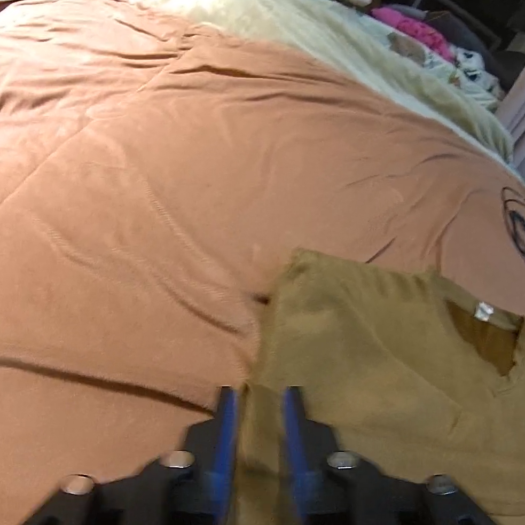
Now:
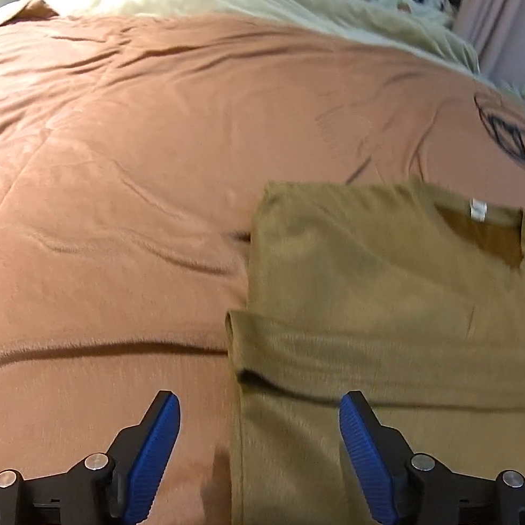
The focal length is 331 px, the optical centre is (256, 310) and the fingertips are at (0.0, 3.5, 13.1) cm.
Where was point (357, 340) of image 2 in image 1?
[349, 429]
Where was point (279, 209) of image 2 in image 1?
[304, 280]
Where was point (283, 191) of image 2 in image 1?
[311, 261]
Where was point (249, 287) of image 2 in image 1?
[257, 354]
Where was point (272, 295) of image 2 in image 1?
[279, 368]
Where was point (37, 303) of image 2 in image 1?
[38, 308]
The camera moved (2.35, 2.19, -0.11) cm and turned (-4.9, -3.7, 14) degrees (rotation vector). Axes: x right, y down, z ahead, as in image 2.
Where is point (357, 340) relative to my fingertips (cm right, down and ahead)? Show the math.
Match in image 1: (349, 429)
Lens distortion: too large to triangulate
Depth by eye: about 18.8 cm
Right of the camera: about 5.9 cm
Down from the camera: about 1.7 cm
From the fingertips = (right, down, depth) - fingertips = (5.9, 1.7, 18.8) - (0.0, 3.5, 13.1) = (5.9, -1.8, 5.7) cm
Would closing now pinch that exact spot? no
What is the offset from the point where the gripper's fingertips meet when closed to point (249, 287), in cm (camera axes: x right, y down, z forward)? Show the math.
Match in image 1: (257, 354)
Lens distortion: small
Without the rotation = (257, 354) rotated by (4.9, 3.7, -14) degrees = (285, 322)
Shift in x = 285 - 249 = 36 px
Pixels from centre = 285 - 256 = 29 px
Depth = (focal length * move right - pixels from centre * move ahead) / shift = (331 * 2.35 - 29 * (-0.11)) / 36 = (777.85 - (-3.19)) / 36 = 781.04 / 36 = 21.7 cm
Right of the camera = (x - centre x) * depth / focal length = (249 - 256) * 21.7 / 331 = -0.5 cm
Down from the camera = (y - centre y) * depth / focal length = (287 - 310) * 21.7 / 331 = -1.5 cm
From the fingertips = (right, down, depth) - fingertips = (-0.5, -1.5, 21.7) - (0.0, 3.5, 13.1) = (-0.5, -5.0, 8.6) cm
Would closing now pinch that exact spot? no
